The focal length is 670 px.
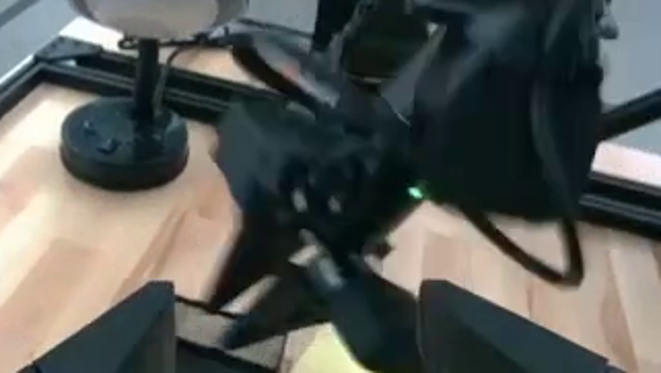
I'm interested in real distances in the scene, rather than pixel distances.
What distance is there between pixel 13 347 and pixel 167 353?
0.425 metres

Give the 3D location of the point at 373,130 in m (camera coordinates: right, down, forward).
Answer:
(0.018, -0.025, 0.304)

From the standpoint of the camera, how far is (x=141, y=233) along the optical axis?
0.581 metres

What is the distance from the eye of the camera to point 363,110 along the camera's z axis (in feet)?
1.026

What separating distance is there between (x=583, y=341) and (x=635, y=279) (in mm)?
119

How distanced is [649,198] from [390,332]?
0.546 m

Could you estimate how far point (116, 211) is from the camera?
597mm

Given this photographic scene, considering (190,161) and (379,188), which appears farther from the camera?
(190,161)

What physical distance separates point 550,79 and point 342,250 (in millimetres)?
116

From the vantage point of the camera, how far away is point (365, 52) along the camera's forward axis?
619 mm

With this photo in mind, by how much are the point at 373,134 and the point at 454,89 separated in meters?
0.052

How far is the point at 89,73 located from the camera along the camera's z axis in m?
0.743

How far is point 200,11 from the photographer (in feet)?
1.597

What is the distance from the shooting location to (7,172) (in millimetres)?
610

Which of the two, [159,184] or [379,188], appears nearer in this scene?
[379,188]

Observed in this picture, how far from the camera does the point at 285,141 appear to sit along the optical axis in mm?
311

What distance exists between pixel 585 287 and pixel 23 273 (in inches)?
19.51

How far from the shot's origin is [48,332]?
0.471 m

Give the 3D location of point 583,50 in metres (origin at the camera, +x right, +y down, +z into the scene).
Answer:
(0.088, -0.048, 0.249)

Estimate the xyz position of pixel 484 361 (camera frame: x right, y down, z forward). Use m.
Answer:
(0.019, 0.022, 0.085)
